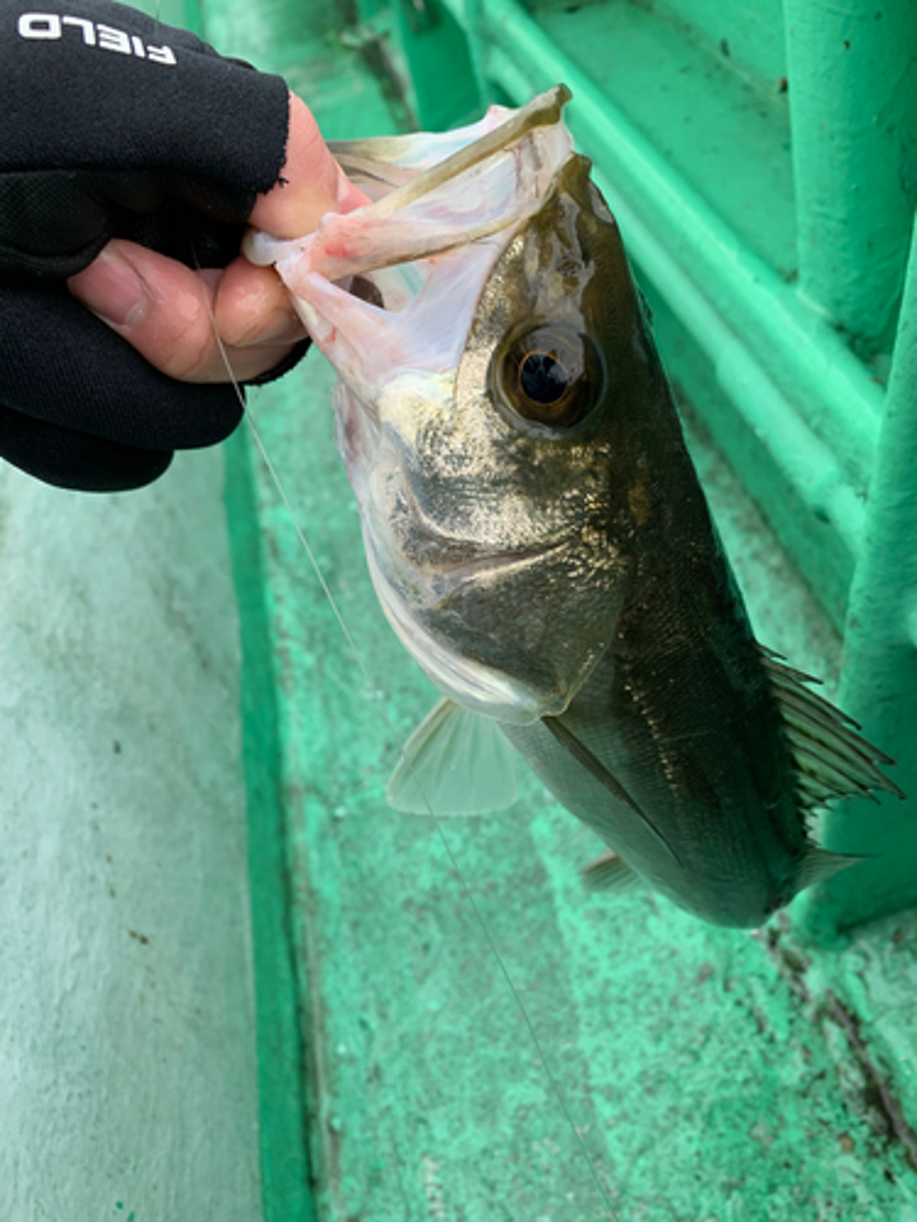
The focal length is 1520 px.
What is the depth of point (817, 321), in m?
0.45
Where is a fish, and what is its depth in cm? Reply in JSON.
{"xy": [553, 526], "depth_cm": 33.2}
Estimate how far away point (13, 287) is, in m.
0.33
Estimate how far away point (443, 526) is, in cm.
33.1
